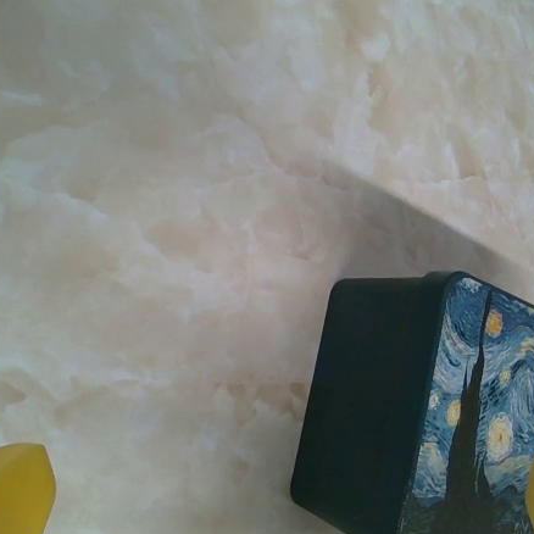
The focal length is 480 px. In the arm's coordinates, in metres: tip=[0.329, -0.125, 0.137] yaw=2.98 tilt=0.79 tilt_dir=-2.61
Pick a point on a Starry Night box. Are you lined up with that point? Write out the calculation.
Starry Night box: at (393, 415)
Where the gripper would land if lowered vertically: (101, 385)
Error right in the picture ≈ 0.103 m
Error up in the picture ≈ -0.014 m
Picture right, in the arm's axes = (cos(yaw), sin(yaw)) = (cos(2.98), sin(2.98)) = (-0.987, 0.161)
Picture up, in the arm's axes = (-sin(yaw), cos(yaw)) = (-0.161, -0.987)
Move = error right * picture right + error up * picture up = 0.103 * (-0.987, 0.161) + (-0.014) * (-0.161, -0.987) = (-0.099, 0.030) m
Target = tip + move = (0.329, -0.125) + (-0.099, 0.030) = (0.230, -0.095) m
Length of the move = sqrt((-0.099)^2 + 0.030^2) = 0.103 m
Lined up (within 0.02 m)? 0.103 >= 0.02, so no
